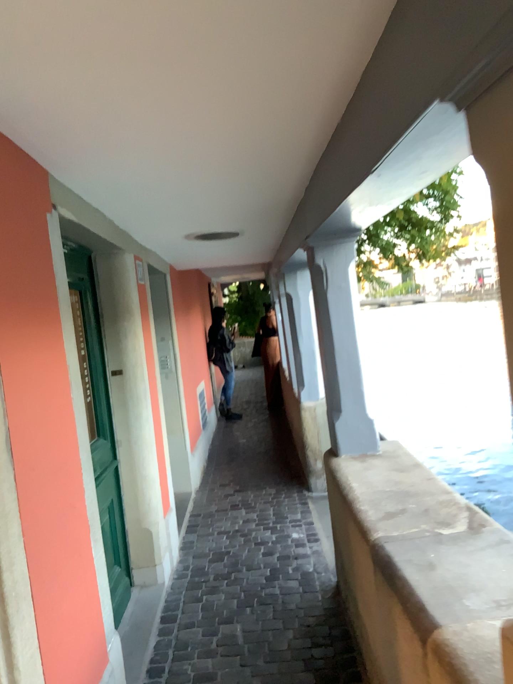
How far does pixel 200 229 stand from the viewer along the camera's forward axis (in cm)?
345

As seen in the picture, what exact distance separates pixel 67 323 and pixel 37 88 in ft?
2.81

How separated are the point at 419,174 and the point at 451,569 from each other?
1.10 metres

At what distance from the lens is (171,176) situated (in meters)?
2.24

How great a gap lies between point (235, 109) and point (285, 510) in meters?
3.36

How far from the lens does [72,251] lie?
2.32m

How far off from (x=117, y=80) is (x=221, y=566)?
9.59 ft

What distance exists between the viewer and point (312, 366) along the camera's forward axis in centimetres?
458

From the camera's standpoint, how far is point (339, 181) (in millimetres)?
1898

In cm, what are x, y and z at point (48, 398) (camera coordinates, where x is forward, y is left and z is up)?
(170, 62, -19)

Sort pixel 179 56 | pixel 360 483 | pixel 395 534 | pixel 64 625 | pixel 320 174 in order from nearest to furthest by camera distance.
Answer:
1. pixel 179 56
2. pixel 64 625
3. pixel 395 534
4. pixel 320 174
5. pixel 360 483

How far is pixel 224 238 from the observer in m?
3.82

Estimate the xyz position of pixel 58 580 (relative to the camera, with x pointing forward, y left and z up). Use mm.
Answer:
(1652, 569, -711)

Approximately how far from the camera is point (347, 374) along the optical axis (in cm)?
290

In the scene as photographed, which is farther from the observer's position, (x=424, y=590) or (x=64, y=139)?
(x=64, y=139)

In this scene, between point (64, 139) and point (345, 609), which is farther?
point (345, 609)

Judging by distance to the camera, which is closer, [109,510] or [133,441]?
[109,510]

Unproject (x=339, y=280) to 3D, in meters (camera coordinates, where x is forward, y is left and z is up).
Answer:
(2.88, -0.42, 0.27)

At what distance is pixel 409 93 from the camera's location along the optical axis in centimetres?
115

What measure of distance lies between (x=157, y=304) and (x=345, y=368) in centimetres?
188

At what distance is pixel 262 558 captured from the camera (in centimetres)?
352

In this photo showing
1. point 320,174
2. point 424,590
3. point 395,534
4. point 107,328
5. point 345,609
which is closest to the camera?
point 424,590

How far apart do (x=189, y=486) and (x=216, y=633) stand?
2.18 m
